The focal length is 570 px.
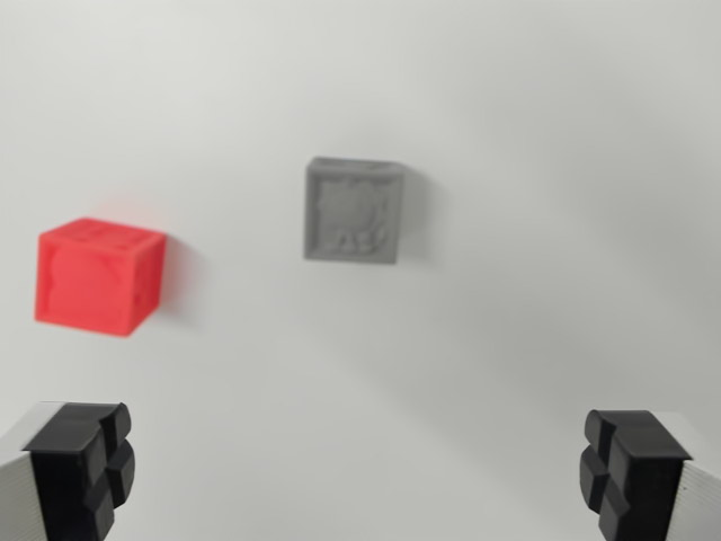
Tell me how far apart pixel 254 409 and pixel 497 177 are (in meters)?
0.234

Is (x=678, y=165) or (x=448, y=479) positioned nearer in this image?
(x=678, y=165)

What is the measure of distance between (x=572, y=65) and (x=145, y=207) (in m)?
0.282

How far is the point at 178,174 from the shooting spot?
0.365 m

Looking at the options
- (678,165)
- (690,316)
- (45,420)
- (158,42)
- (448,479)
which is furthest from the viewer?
(448,479)

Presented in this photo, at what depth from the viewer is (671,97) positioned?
35.5 centimetres

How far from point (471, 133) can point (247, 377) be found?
0.225 m

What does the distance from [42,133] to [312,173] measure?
18.1 centimetres

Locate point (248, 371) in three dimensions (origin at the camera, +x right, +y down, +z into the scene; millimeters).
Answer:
(-85, 70, 403)

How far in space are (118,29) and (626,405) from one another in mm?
416

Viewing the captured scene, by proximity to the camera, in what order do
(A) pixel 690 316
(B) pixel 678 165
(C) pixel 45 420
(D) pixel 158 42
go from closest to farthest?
1. (C) pixel 45 420
2. (D) pixel 158 42
3. (B) pixel 678 165
4. (A) pixel 690 316

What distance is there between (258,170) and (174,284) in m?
0.097

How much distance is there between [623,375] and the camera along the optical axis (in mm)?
406

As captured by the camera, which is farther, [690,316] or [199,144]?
[690,316]

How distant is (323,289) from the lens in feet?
1.268

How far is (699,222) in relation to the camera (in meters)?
0.377

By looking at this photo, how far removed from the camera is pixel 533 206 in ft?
1.222

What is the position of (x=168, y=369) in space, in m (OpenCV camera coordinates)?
(-0.141, 0.068, 0.402)

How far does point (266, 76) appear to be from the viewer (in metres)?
0.349

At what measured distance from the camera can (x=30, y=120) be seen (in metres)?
0.355

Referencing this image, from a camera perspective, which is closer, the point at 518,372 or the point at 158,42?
the point at 158,42

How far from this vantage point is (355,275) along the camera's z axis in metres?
0.384

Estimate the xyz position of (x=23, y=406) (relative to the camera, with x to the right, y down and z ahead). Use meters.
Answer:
(-0.246, 0.095, 0.409)
